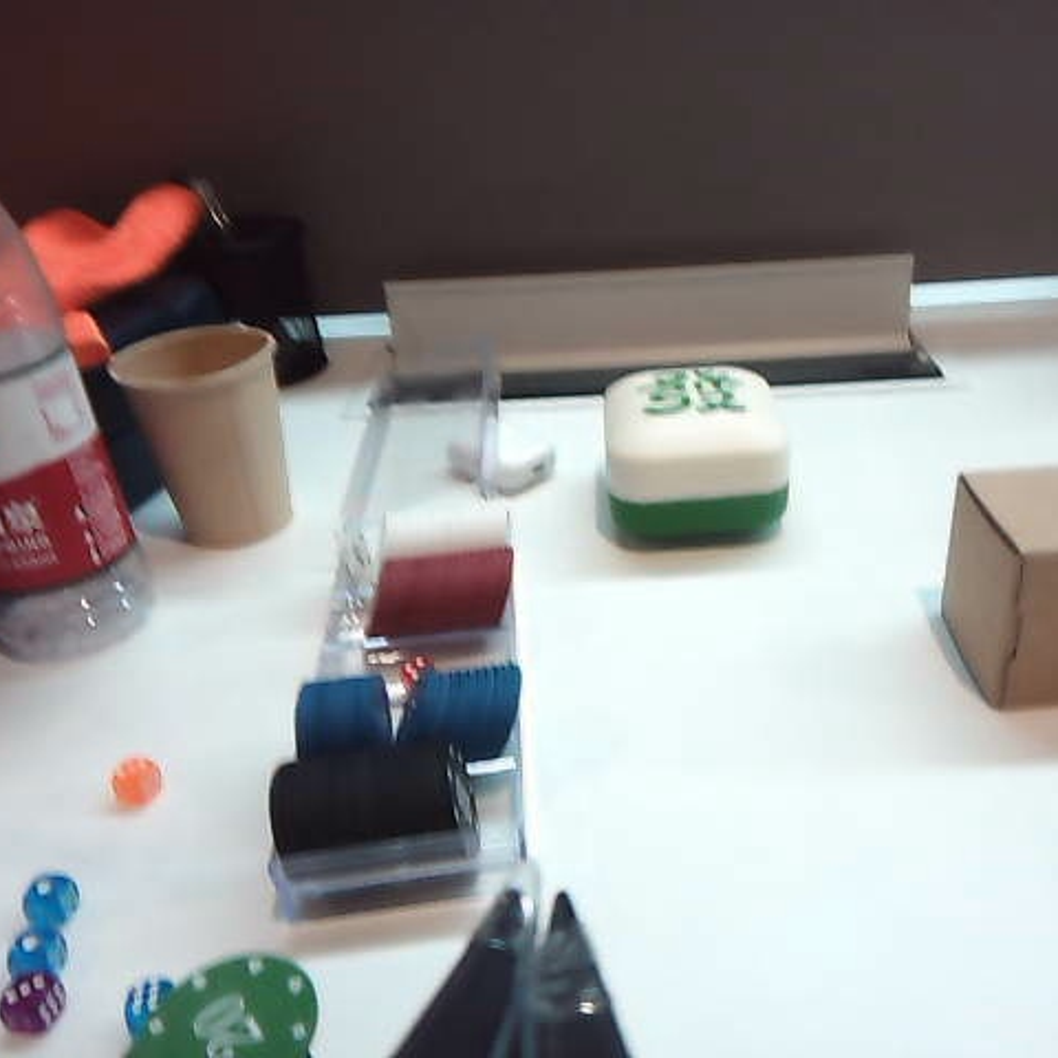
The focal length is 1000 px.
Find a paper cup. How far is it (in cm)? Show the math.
Location: (201, 386)
Edges: (189, 330), (210, 545)
Apparent span = √((210 − 189)² + (545 − 330)²) = 216 px
Real span ≈ 10.7 cm
Distance = focal length × real span / apparent span = 1000 × 10.7 / 216 = 49.5 cm
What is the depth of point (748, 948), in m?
0.286
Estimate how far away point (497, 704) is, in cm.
32.7
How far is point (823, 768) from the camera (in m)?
0.346
